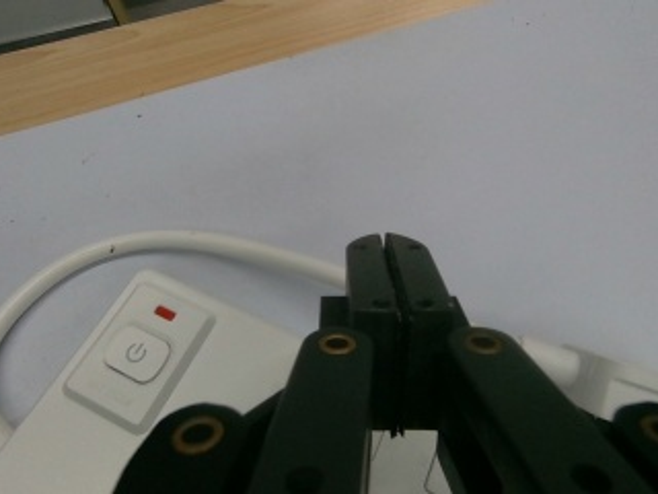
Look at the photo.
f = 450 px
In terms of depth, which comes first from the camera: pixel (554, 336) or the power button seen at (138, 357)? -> the power button seen at (138, 357)
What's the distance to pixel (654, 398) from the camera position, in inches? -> That's 4.5 in.
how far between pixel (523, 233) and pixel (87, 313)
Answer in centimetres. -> It comes to 17.2 cm.
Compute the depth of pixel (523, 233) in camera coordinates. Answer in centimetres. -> I'd estimate 18.1 cm.
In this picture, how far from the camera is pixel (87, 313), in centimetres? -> The depth is 16.6 cm.
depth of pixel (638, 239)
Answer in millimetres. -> The depth is 178 mm.
